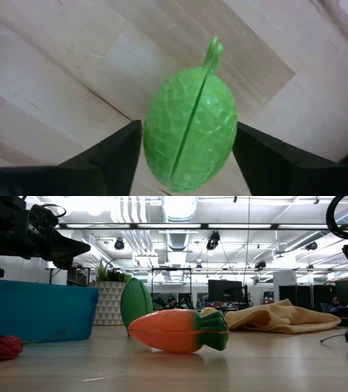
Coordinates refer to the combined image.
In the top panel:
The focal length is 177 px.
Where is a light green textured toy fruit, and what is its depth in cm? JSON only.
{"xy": [190, 131], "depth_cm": 7.5}
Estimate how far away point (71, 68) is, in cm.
11.1
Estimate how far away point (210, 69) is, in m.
0.087
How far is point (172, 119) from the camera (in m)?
0.077
